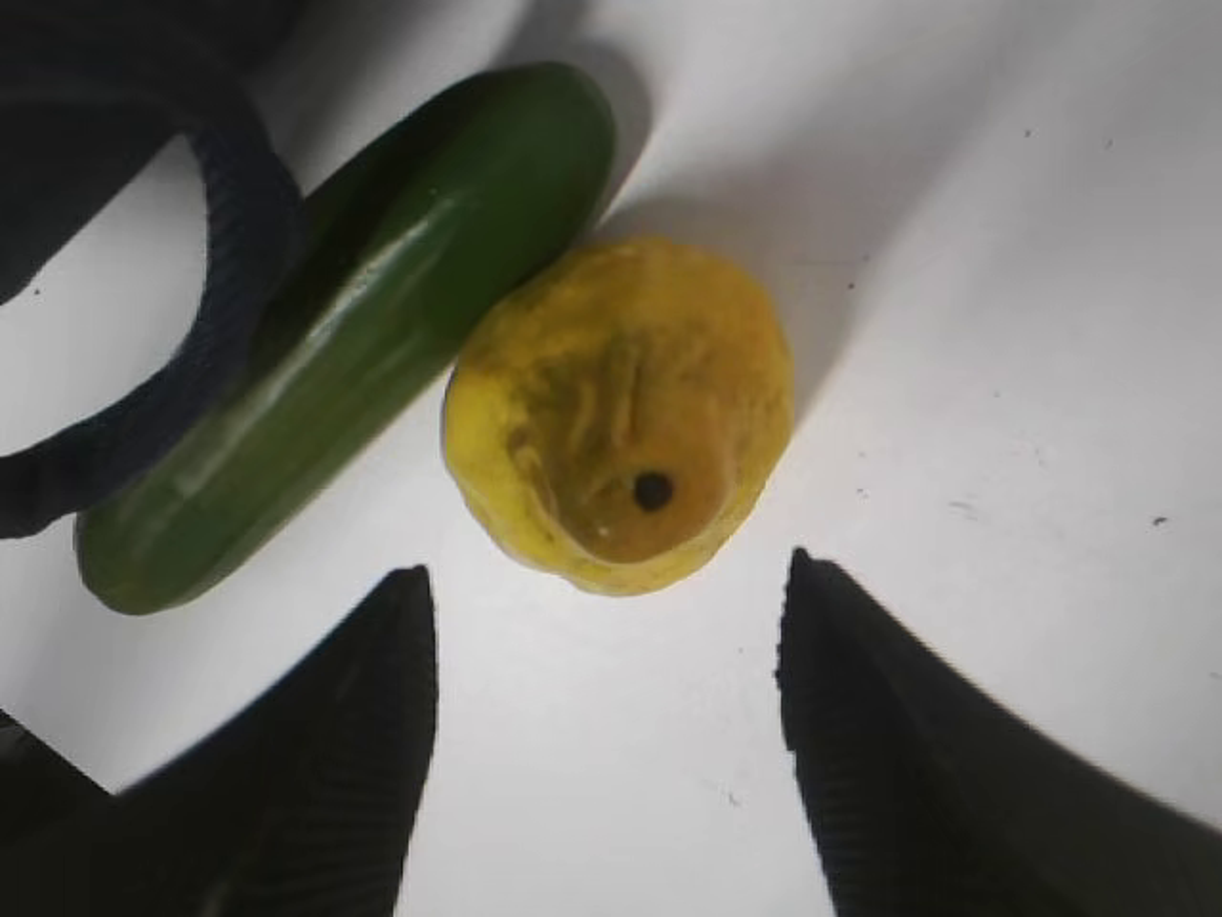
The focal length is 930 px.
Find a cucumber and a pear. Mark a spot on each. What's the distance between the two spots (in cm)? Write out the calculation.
Cucumber: pixel (352, 325), depth ≈ 19.2 cm
Pear: pixel (623, 409), depth ≈ 15.8 cm
Gap in the image plane ≈ 5.8 cm
Depth gap = 19.2 − 15.8 = 3.4 cm
Distance = √(gap in the image plane² + depth gap²) = √(5.8² + 3.4²) = 6.7 cm
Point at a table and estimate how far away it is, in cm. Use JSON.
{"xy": [1032, 287], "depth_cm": 19.6}
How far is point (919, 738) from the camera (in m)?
0.08
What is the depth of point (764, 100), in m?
0.20
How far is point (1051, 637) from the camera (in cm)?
21.4
